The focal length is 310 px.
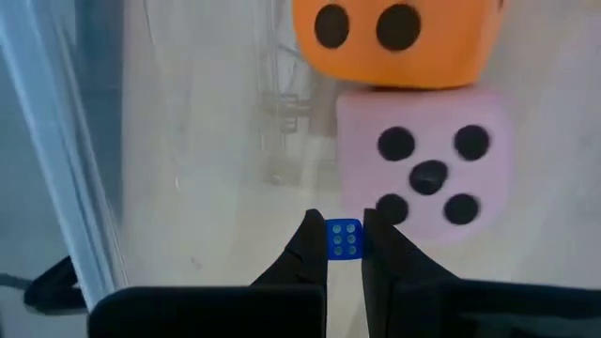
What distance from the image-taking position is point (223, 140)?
23.3 centimetres

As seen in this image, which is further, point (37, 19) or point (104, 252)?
point (104, 252)

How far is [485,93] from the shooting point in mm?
133

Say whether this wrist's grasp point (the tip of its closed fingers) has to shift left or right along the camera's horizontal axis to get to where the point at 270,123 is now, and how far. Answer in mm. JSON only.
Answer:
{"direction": "left", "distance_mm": 34}

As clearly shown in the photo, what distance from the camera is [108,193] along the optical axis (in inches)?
10.09

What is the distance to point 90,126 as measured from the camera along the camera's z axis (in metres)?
0.238

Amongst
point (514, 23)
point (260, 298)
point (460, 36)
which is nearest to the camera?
point (260, 298)

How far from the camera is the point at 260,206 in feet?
0.813

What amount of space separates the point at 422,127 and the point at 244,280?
0.207 metres

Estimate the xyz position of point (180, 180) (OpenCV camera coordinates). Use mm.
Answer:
(-100, 7, 247)

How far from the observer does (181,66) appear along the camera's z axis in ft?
0.716

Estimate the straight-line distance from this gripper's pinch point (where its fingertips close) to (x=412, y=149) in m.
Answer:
0.062

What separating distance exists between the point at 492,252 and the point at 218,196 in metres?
0.227

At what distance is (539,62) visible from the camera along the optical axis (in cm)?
19.8

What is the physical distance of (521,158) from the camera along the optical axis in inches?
8.61

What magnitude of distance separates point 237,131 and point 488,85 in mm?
181

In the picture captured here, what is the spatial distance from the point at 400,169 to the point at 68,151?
0.248 meters

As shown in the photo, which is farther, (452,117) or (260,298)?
(452,117)

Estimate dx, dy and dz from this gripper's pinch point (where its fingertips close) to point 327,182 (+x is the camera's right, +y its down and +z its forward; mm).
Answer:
(9, -11, 127)

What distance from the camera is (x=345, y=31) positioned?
13.5cm

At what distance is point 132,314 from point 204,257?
0.248m

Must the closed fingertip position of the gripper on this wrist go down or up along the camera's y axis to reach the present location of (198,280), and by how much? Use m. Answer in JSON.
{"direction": "down", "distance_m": 0.080}

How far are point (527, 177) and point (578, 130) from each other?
0.147 feet

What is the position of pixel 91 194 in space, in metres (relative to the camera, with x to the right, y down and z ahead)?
(-0.175, 0.019, 0.249)

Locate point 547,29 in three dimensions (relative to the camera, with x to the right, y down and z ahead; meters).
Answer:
(0.157, -0.091, 0.192)

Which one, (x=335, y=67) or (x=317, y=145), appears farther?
(x=317, y=145)

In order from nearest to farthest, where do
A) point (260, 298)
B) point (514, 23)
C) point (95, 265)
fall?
point (260, 298) → point (514, 23) → point (95, 265)
